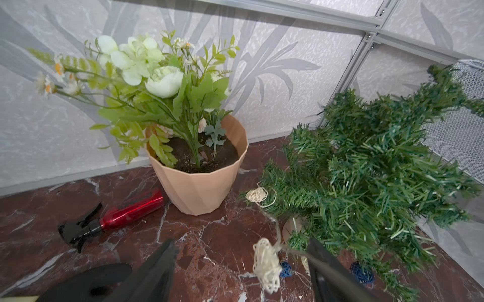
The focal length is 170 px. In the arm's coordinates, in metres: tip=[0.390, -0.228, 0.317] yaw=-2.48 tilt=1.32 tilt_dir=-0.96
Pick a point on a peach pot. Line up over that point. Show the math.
Peach pot: at (197, 192)
Spot straight below the gripper: below the picture
Offset right in the picture: about -0.049 m
Offset up in the picture: about 0.146 m
Picture right, in the arm's axes = (cos(yaw), sin(yaw)) = (cos(-2.48), sin(-2.48)) = (-0.789, -0.614)
Picture up, in the arm's axes = (-sin(yaw), cos(yaw)) = (0.614, -0.789)
Move = offset right * picture right + offset up * picture up = -0.049 * (-0.789, -0.614) + 0.146 * (0.614, -0.789) = (0.128, -0.085) m
Target = tip + move = (0.390, -0.228) + (0.128, -0.085) = (0.518, -0.313) m
Length of the move = sqrt(0.128^2 + (-0.085)^2) = 0.154 m
Lined up to begin with (within 0.02 m)? 0.154 >= 0.02, so no
